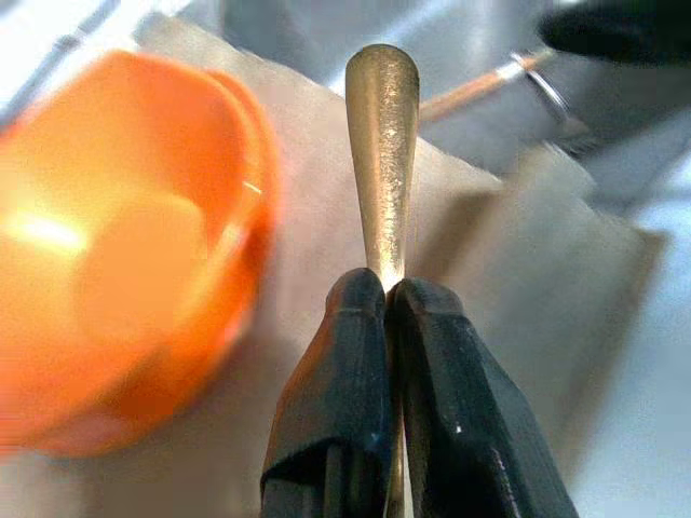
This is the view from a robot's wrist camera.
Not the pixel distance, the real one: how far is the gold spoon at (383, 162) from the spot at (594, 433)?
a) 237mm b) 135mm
b)
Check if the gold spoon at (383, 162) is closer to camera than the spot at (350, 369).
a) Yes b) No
b)
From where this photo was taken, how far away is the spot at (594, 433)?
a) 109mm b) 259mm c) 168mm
c)
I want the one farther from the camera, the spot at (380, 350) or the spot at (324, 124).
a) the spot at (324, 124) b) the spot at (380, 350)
a)
